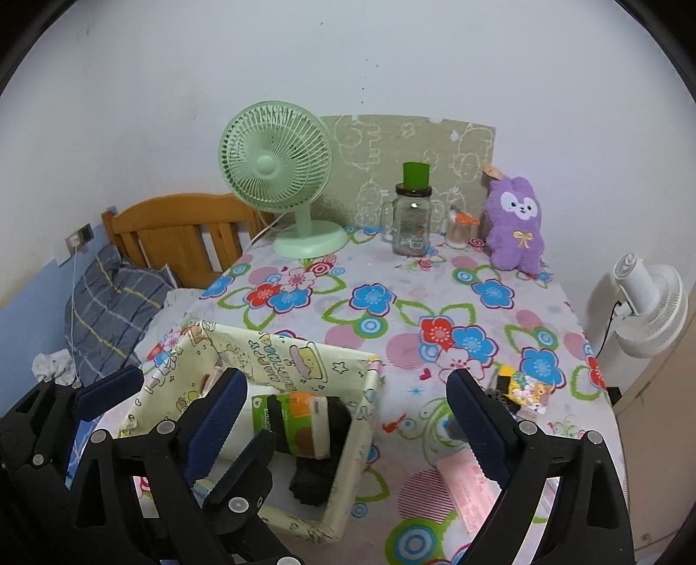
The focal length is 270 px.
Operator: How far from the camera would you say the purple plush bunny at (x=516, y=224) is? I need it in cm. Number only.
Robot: 44.7
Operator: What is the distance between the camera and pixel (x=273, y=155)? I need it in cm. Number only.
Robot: 38.3
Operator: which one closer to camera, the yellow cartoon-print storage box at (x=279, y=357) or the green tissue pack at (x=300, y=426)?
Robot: green tissue pack
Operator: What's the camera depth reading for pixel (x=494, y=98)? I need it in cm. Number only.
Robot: 39.3
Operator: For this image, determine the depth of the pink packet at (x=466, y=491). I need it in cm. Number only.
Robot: 18.3
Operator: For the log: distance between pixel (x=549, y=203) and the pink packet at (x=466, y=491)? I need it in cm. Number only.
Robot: 64.9
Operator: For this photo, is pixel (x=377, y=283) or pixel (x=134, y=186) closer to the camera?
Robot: pixel (x=377, y=283)
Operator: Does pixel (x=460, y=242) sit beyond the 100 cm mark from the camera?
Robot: No
